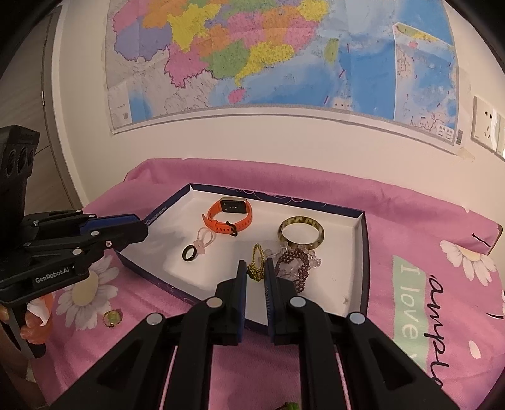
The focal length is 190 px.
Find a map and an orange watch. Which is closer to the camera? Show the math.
Map: pixel (265, 61), depth ≈ 24.8 cm
Orange watch: pixel (228, 205), depth ≈ 29.6 cm
Depths: 24.8 < 29.6
Closer to the camera: map
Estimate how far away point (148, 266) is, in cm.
22.4
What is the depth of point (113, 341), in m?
0.136
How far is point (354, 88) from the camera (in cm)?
22.2
